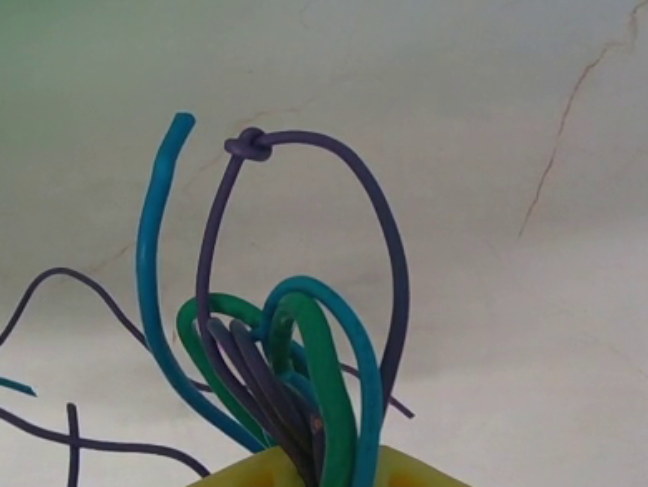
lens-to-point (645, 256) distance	0.217 m
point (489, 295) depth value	0.220 m
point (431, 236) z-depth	0.222 m
